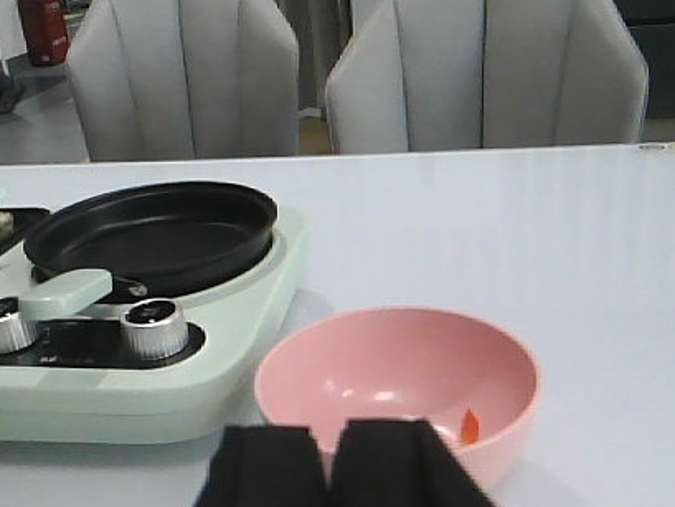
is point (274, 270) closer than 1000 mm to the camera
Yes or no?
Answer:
Yes.
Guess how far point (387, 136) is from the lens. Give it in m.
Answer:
About 1.311 m from the camera.
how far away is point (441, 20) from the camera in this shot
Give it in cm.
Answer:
The depth is 131.5 cm.
